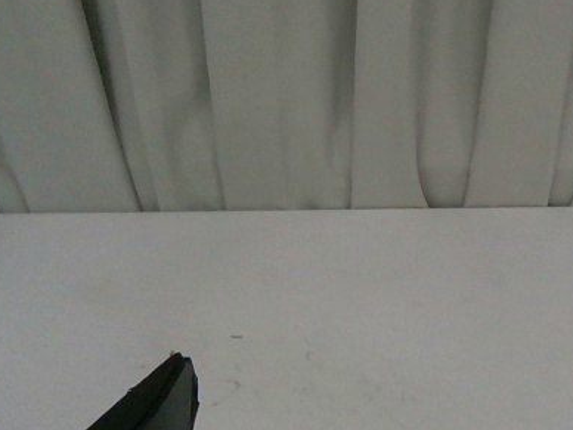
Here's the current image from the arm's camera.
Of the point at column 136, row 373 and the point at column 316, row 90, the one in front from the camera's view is the point at column 136, row 373.
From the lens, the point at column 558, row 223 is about 59.6 cm away.
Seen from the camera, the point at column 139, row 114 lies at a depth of 58.7 cm.
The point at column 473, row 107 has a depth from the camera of 56.3 cm.
